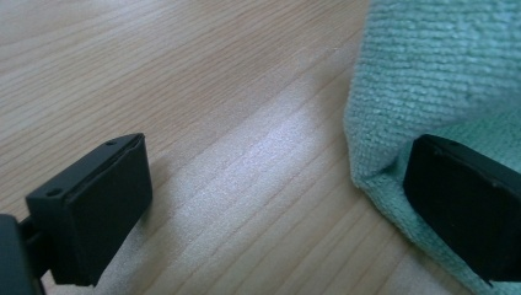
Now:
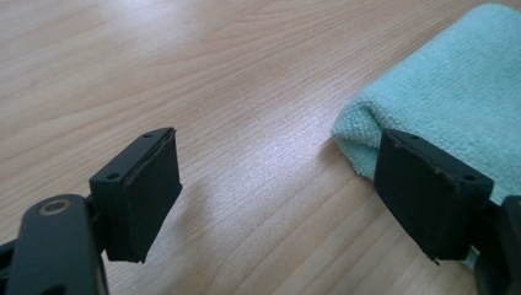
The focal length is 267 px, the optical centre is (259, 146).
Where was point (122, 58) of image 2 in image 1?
out of view
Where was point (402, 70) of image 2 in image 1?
moved
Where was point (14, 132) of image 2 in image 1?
out of view
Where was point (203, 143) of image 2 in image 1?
[119, 85]
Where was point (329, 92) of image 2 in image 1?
[270, 26]
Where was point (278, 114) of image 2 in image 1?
[208, 51]
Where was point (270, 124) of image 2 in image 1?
[199, 62]
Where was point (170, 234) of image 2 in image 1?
hidden
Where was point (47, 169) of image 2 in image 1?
out of view
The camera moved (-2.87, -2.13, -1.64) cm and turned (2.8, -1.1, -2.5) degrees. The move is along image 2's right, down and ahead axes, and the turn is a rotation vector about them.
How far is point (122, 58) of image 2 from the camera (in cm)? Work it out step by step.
Match in image 1: out of view, so can't triangulate
Depth ≈ 15.1 cm
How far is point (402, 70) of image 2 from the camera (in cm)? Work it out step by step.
Match in image 1: it moved, so can't triangulate
Depth ≈ 10.7 cm
